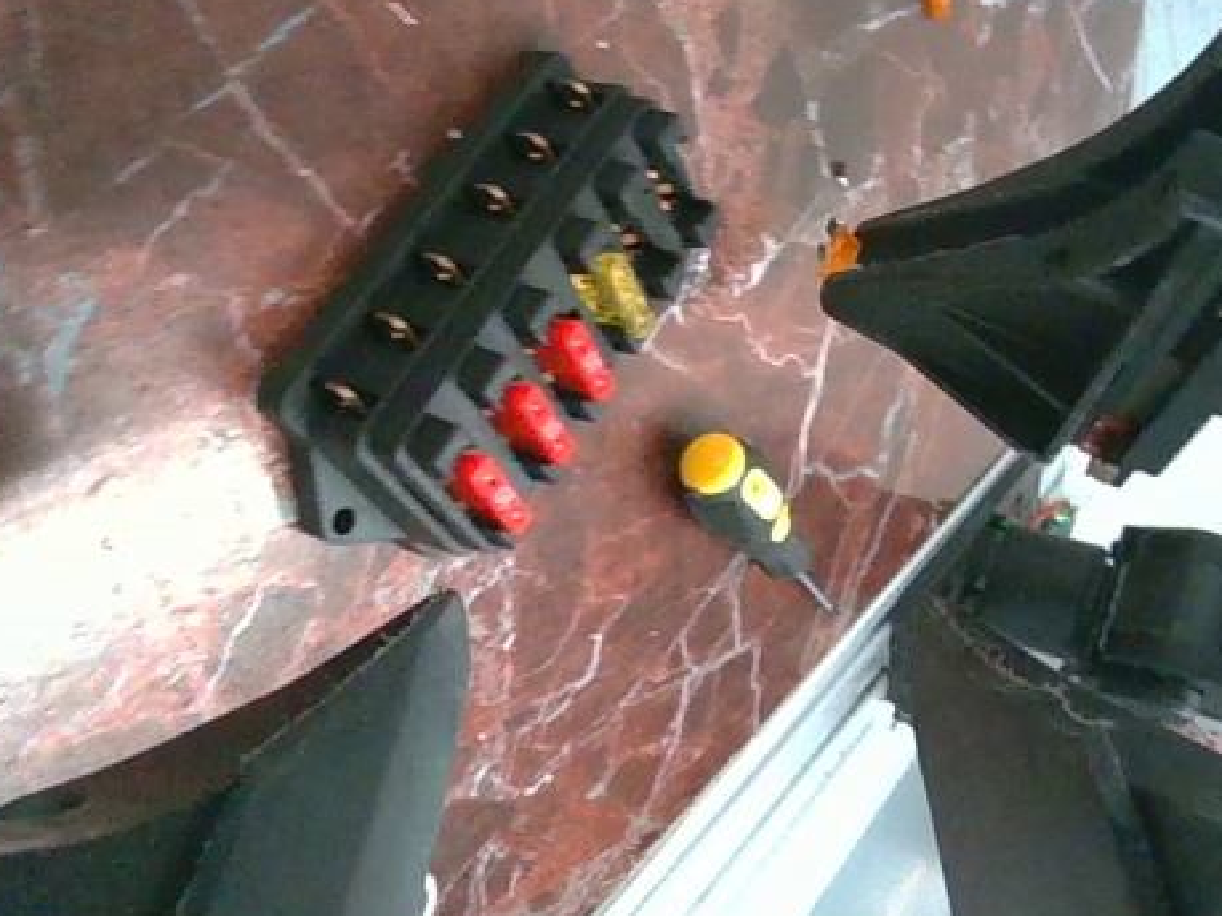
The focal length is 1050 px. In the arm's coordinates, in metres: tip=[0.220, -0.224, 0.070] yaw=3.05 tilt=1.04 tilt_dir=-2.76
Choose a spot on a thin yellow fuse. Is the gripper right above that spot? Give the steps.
Thin yellow fuse: at (613, 270)
Where the gripper would land: (335, 487)
Error right in the image ≈ 0.048 m
Error up in the image ≈ 0.032 m
Image right, in the arm's axes = (cos(yaw), sin(yaw)) = (cos(3.05), sin(3.05)) = (-0.996, 0.091)
Image up, in the arm's axes = (-sin(yaw), cos(yaw)) = (-0.091, -0.996)
Move = error right * image right + error up * image up = 0.048 * (-0.996, 0.091) + 0.032 * (-0.091, -0.996) = (-0.051, -0.028) m
Goal = tip + move = (0.220, -0.224) + (-0.051, -0.028) = (0.169, -0.252) m
Distance to move = sqrt((-0.051)^2 + (-0.028)^2) = 0.058 m
Lined up (within 0.02 m)? 0.058 >= 0.02, so no
